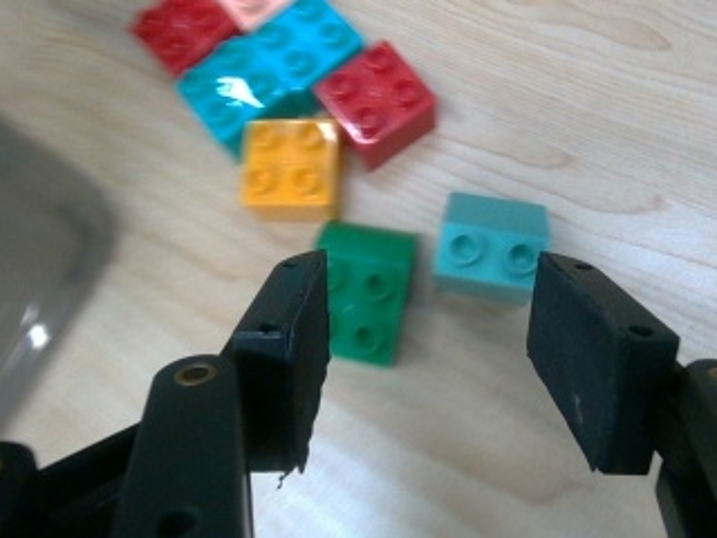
### From the camera's point of view, which is nearer: pixel (352,415) or pixel (435,272)?
pixel (435,272)

### How far is pixel (245,32) to pixel (444,162), in m? Roughly is fine.
0.09 meters

### How much distance separates the camera from pixel (444,162), in m? Roughly is fine.
0.18 meters

